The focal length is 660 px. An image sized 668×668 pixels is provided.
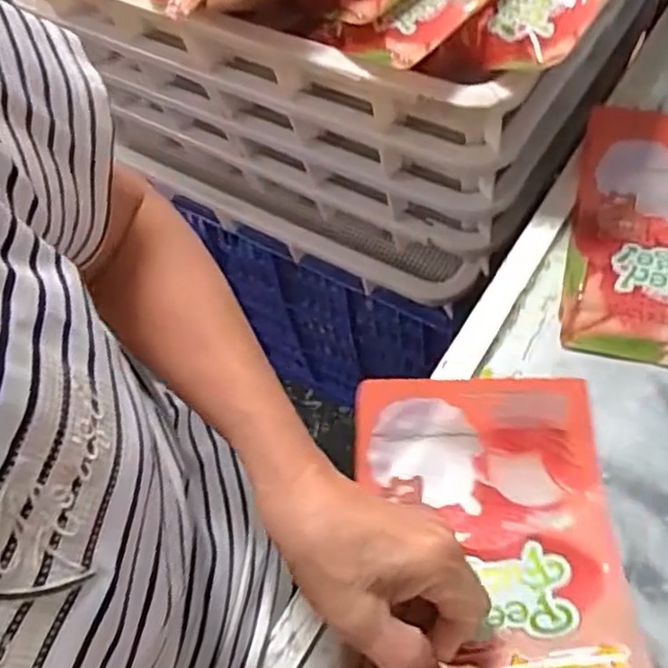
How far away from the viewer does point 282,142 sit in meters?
0.68

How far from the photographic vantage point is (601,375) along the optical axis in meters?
0.45

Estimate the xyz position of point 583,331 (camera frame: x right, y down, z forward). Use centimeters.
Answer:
(18.1, -0.2, 46.2)

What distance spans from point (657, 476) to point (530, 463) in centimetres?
8.0

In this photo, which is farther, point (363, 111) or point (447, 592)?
point (363, 111)

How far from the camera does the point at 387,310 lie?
2.782ft

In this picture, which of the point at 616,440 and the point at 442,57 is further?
the point at 442,57

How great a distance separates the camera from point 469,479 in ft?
1.40

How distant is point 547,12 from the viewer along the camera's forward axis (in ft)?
1.52

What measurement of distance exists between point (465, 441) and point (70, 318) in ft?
0.85

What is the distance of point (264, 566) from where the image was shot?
16.19 inches

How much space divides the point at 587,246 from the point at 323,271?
0.37 metres

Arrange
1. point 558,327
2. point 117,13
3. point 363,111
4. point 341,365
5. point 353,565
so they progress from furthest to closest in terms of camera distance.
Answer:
point 341,365 → point 117,13 → point 363,111 → point 558,327 → point 353,565

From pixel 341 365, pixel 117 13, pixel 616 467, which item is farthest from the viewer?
pixel 341 365

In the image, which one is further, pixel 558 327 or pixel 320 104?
pixel 320 104

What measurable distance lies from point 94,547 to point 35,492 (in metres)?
0.03

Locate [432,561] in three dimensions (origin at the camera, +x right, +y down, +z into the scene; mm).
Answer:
(46, 105, 305)

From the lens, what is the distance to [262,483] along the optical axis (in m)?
0.33

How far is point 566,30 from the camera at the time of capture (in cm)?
45.2

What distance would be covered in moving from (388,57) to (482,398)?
0.26 m

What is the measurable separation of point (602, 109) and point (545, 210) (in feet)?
0.37

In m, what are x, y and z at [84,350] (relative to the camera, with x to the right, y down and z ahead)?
(-0.100, 0.006, 0.281)

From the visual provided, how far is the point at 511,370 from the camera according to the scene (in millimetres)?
458
